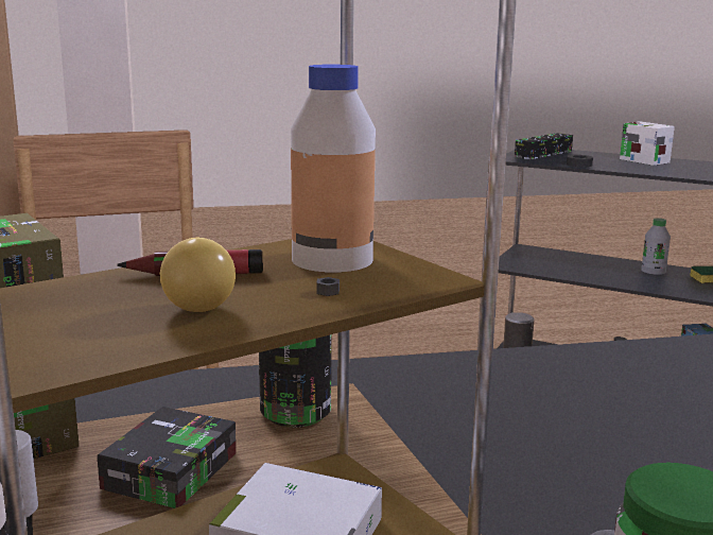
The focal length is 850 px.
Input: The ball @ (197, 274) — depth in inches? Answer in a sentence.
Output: The depth is 17.1 in.
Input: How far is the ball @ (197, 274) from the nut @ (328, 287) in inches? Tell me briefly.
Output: approx 3.2 in
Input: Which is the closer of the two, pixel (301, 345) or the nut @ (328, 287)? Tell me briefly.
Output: the nut @ (328, 287)
